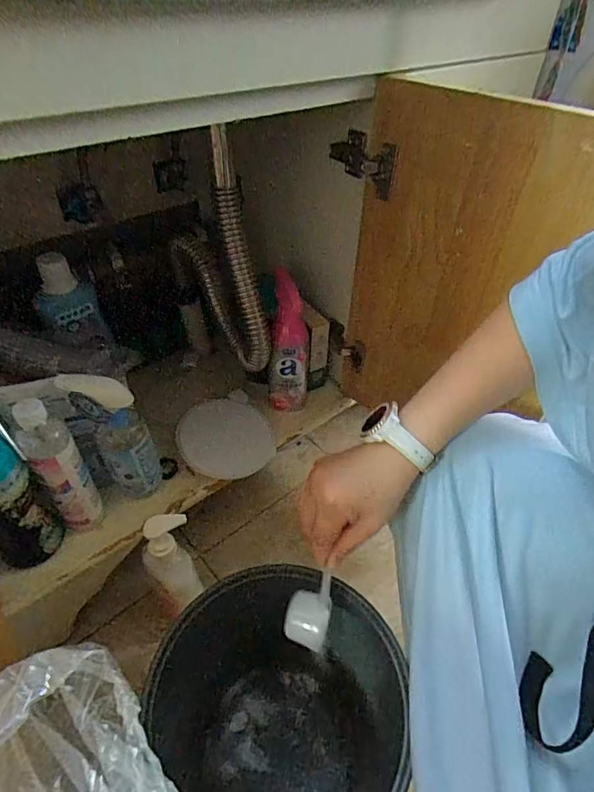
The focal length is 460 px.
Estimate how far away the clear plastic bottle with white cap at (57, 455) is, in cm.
55.2
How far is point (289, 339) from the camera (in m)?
0.70
